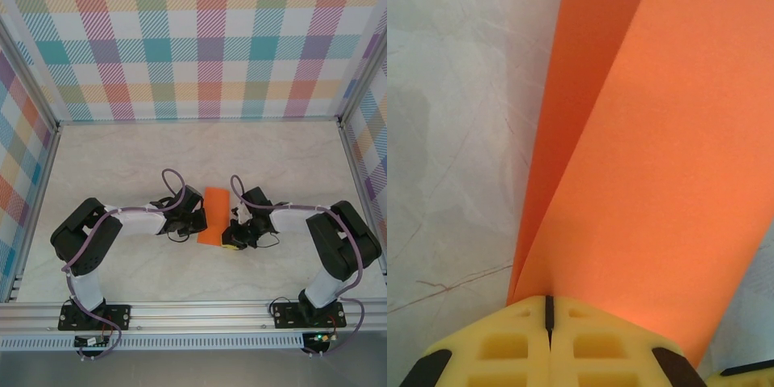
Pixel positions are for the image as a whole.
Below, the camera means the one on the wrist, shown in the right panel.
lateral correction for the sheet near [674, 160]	Right 4 cm
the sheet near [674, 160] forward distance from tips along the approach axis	3 cm
